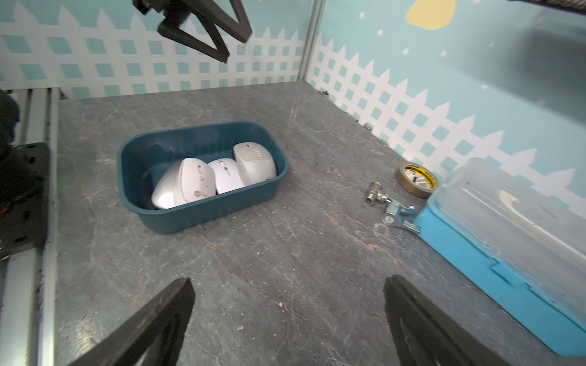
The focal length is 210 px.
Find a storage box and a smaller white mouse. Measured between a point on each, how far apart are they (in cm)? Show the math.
Storage box: pixel (149, 153), depth ≈ 36.1 cm
Smaller white mouse: pixel (229, 181), depth ≈ 36.4 cm
Gap in the image plane ≈ 14.7 cm
Depth gap = 36.4 - 36.1 = 0.3 cm
Distance = √(gap in the image plane² + depth gap²) = √(14.7² + 0.3²) = 14.7 cm
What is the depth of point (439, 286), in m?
0.34
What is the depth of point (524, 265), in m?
0.30
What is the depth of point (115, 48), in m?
0.50
